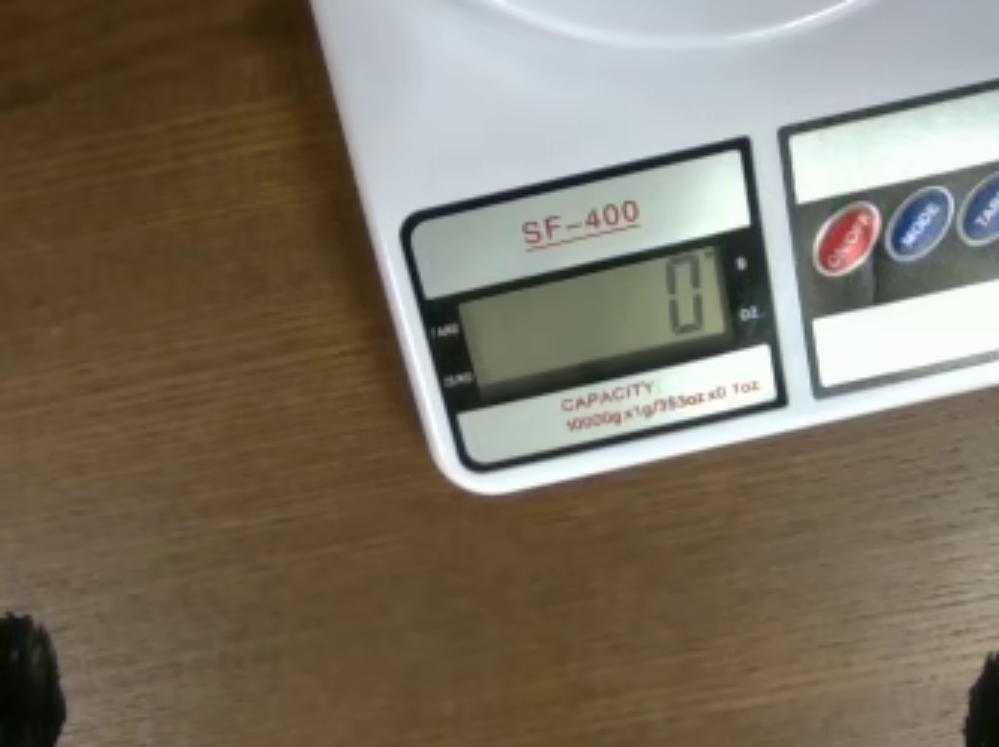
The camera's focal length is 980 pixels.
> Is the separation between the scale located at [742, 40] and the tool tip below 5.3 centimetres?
No.
